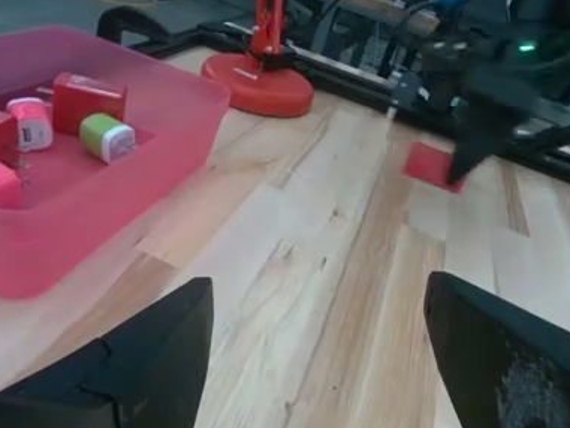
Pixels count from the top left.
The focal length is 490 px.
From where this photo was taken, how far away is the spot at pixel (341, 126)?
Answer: The depth is 627 millimetres.
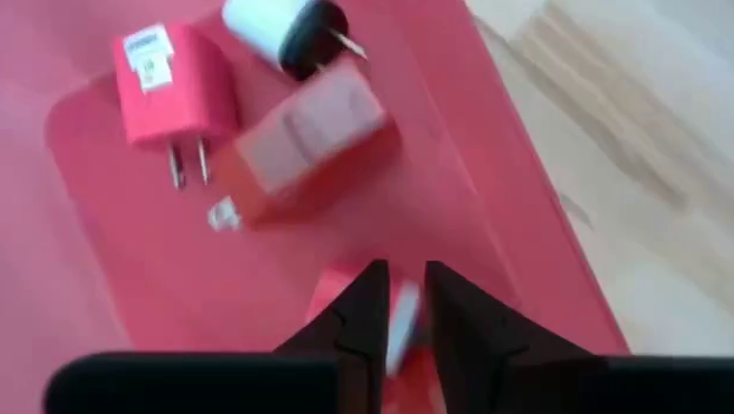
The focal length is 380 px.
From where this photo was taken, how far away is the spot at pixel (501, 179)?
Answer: The depth is 148 millimetres.
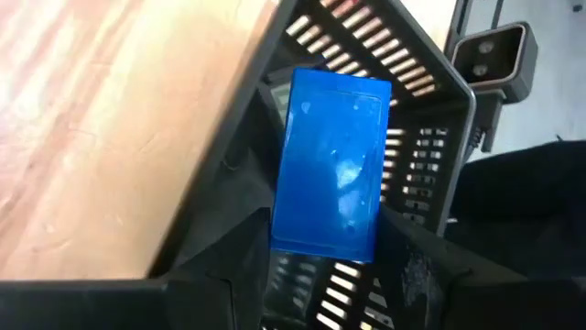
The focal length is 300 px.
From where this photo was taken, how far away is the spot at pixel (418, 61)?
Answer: The depth is 144 millimetres.
